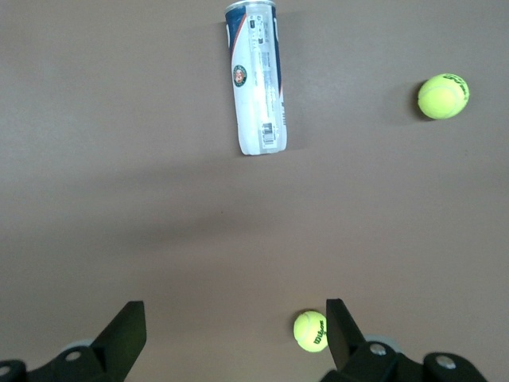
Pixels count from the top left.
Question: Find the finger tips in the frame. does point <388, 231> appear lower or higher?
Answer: In the frame, point <388, 231> appears higher than the finger tips.

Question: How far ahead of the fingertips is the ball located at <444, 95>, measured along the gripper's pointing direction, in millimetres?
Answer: The ball located at <444, 95> is 300 mm ahead.

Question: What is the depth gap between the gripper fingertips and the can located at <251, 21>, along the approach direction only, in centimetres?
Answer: About 28.0 cm.

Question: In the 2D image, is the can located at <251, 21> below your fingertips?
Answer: No.

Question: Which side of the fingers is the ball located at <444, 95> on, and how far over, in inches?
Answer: Looks like 11.3 in right.

